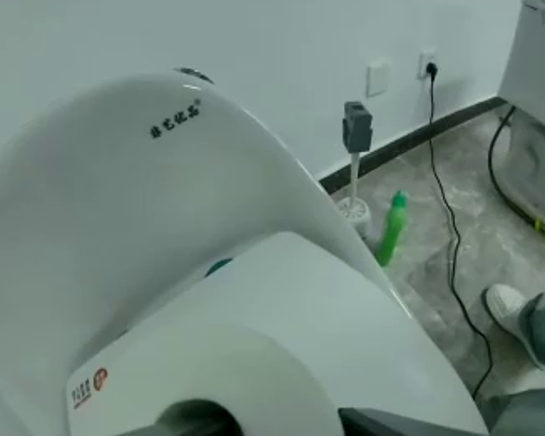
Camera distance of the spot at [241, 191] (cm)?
23.9 centimetres

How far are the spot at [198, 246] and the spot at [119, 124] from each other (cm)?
12.4 centimetres

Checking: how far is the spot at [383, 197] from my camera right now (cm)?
76.7 centimetres

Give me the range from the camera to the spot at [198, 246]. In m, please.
0.240 metres

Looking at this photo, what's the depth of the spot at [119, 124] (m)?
0.186 metres

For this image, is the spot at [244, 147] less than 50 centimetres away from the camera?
Yes

